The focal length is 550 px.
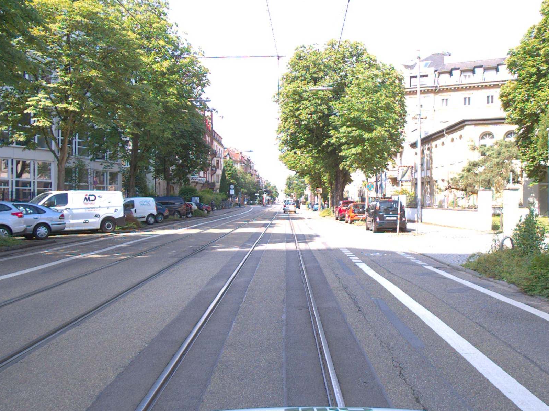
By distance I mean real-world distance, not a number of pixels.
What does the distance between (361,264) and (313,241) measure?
678cm

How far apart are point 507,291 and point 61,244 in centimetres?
1524

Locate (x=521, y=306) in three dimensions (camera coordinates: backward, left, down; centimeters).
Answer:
(-815, -369, 145)

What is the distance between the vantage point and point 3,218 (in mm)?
19780

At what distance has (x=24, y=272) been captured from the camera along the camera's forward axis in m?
12.0

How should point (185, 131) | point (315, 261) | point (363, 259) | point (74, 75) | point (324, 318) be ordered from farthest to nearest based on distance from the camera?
point (185, 131) → point (74, 75) → point (363, 259) → point (315, 261) → point (324, 318)

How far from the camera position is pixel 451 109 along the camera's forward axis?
73.5 meters

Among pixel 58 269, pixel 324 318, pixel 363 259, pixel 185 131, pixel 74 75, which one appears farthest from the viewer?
pixel 185 131

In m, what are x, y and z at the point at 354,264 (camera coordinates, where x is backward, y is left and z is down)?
(-13.66, -1.98, 1.39)

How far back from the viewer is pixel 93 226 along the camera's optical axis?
26675 millimetres

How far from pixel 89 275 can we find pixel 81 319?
13.6ft

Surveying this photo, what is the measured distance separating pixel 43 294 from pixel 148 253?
21.8ft

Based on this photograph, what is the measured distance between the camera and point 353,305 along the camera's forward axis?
320 inches

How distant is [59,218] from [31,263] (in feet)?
32.6

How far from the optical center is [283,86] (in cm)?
5158

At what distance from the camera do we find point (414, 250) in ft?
61.4

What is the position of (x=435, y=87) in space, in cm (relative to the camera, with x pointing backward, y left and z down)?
(-7400, -2172, -1525)

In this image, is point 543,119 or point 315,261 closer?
point 315,261

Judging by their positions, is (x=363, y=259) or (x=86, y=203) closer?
(x=363, y=259)

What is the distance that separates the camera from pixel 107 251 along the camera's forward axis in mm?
16720

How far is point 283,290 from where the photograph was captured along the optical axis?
30.8 feet

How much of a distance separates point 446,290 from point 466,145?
34052mm

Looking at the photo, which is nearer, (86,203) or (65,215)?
(65,215)
